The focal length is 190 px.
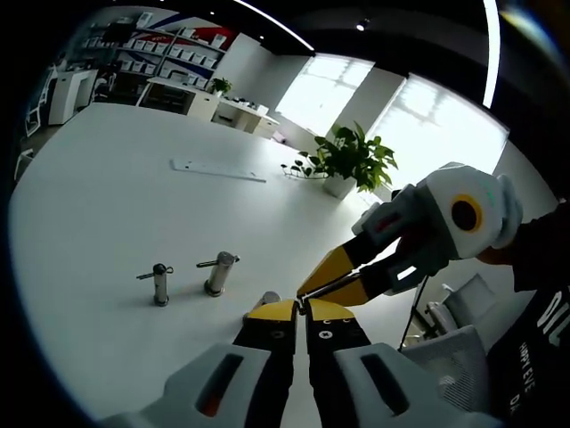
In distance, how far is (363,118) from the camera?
7.988ft

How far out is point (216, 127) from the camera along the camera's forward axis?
2.685ft

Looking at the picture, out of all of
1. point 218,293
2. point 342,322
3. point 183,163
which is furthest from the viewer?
point 183,163

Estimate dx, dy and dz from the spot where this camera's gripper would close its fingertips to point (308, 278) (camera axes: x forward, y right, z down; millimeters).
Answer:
(19, 5, -13)

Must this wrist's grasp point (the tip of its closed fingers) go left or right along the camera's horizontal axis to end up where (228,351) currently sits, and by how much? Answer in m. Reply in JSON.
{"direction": "left", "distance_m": 0.029}

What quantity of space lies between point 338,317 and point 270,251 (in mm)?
265

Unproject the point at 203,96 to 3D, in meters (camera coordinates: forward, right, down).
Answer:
(2.050, -1.343, -1.725)

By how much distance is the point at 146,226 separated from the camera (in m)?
0.21

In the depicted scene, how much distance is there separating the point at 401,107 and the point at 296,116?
2121 mm

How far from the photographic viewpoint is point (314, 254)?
0.41 m

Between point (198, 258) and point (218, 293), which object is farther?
point (198, 258)

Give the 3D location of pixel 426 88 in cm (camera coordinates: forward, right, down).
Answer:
(175.9, 186.6, -185.8)

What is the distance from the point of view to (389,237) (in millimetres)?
136

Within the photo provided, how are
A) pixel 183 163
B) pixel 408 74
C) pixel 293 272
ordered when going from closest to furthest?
pixel 293 272
pixel 183 163
pixel 408 74

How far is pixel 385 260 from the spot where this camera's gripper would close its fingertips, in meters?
0.07

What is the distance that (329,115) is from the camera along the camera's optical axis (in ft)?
9.65

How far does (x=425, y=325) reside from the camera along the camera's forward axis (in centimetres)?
164.4

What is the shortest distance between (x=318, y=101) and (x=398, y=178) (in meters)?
2.17

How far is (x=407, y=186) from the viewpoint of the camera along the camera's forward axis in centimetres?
14.2

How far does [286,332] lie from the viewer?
7.6 cm

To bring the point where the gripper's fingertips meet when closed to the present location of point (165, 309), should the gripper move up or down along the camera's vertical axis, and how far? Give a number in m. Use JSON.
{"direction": "down", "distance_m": 0.044}

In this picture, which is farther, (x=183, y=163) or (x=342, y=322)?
(x=183, y=163)

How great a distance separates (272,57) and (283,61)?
0.63 m

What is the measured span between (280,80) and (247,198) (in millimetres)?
4719

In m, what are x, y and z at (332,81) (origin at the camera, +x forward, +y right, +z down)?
(2.894, 0.680, -2.601)

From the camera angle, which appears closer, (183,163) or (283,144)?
(183,163)

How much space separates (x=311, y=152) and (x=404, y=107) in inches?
68.42
